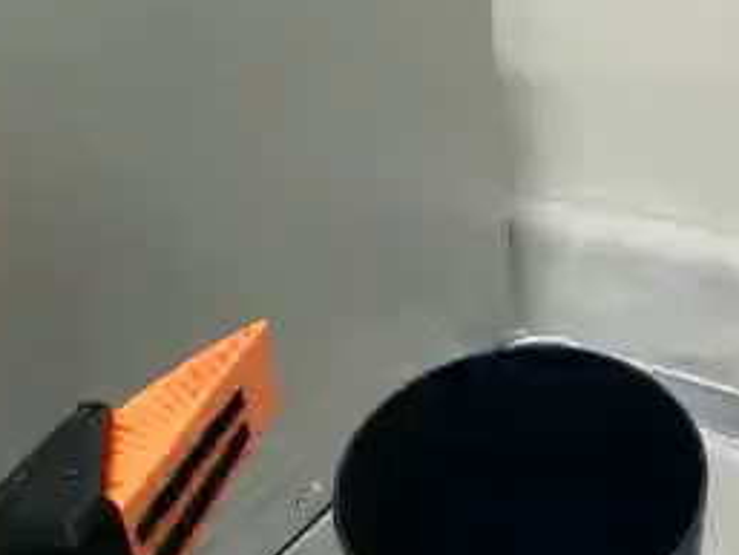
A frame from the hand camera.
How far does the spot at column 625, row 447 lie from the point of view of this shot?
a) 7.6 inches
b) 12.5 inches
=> a) 7.6 inches
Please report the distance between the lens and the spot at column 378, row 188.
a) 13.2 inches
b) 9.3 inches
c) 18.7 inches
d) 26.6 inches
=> a) 13.2 inches
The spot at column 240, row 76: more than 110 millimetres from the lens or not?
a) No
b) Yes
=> b) Yes
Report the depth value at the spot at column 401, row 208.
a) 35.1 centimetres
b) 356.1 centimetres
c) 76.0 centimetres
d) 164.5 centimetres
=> a) 35.1 centimetres
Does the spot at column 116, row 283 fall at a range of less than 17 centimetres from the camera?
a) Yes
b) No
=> b) No
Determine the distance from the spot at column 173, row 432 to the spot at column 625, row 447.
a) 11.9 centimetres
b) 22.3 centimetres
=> a) 11.9 centimetres
